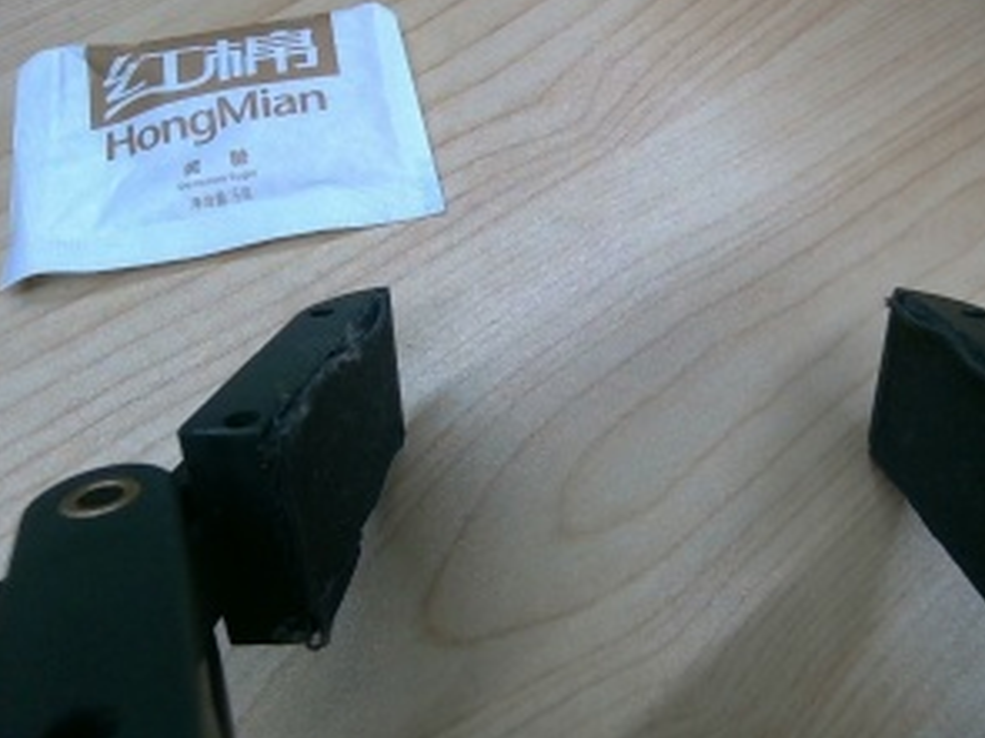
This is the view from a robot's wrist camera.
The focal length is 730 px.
Need to know how long the white tea packet at x=228, y=138 is before moving on. Round it. Answer: about 7 cm
